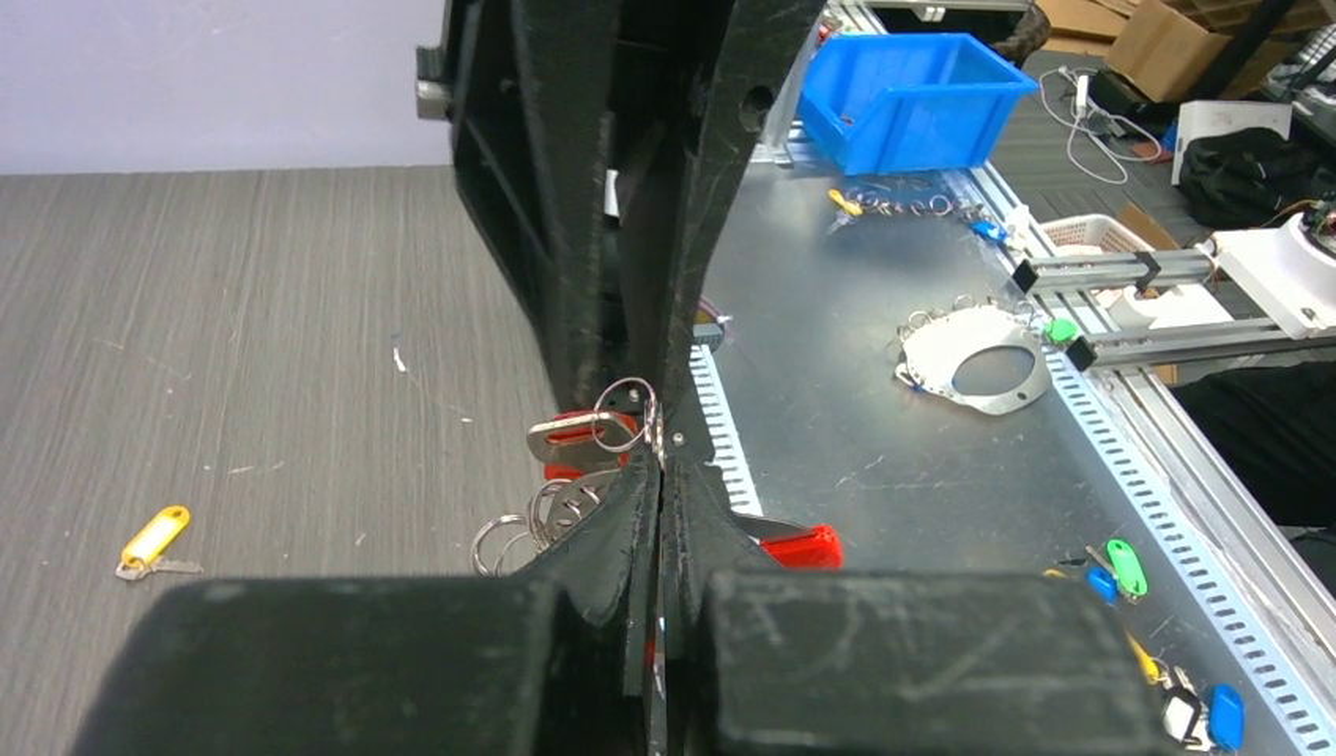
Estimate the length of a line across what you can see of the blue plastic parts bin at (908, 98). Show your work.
True size: about 25.9 cm
Edges: (797, 107), (1018, 101)
Apparent size = sqrt((1018 - 797)^2 + (107 - 101)^2) = 221 px
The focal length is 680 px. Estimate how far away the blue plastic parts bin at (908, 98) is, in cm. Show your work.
Depth = focal length * true size / apparent size = 680 * 25.9 / 221 = 79.7 cm
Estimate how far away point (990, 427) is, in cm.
63.0
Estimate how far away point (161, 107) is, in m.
0.685
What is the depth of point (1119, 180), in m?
2.409
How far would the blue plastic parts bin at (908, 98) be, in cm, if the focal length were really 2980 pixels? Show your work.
Depth = focal length * true size / apparent size = 2980 * 25.9 / 221 = 349.2 cm
